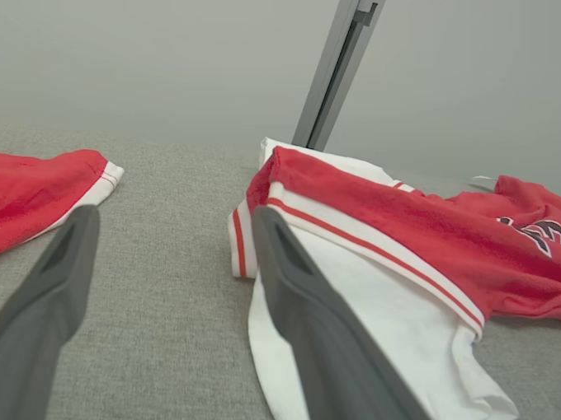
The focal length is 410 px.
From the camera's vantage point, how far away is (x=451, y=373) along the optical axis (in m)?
0.237

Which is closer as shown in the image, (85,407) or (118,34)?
(85,407)

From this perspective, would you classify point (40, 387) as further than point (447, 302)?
No

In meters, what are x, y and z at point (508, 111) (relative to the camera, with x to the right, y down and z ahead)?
(0.391, -0.174, 0.799)

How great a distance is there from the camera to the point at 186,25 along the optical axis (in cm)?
60.4

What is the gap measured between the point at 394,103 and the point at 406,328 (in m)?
0.584

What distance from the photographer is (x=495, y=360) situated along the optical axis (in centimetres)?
26.1

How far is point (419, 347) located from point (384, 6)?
1.884ft

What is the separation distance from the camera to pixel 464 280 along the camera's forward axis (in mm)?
268

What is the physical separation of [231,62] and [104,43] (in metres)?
0.207

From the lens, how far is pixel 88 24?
57.1cm

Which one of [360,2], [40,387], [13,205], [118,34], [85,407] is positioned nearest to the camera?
[40,387]

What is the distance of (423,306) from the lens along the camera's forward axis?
25.1 cm

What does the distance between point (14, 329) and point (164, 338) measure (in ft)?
0.476

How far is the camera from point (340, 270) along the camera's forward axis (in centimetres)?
23.6

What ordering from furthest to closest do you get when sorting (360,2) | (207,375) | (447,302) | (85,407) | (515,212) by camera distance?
(360,2) > (515,212) > (447,302) > (207,375) > (85,407)

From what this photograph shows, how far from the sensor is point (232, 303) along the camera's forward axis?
0.763 ft

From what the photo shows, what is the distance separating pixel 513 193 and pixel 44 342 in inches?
19.05

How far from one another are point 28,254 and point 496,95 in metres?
0.792

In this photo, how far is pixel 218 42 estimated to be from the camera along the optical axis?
24.79 inches

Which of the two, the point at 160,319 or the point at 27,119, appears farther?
the point at 27,119

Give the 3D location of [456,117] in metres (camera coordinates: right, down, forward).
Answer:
(0.303, -0.165, 0.789)

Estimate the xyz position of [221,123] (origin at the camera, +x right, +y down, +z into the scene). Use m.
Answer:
(-0.104, -0.153, 0.712)
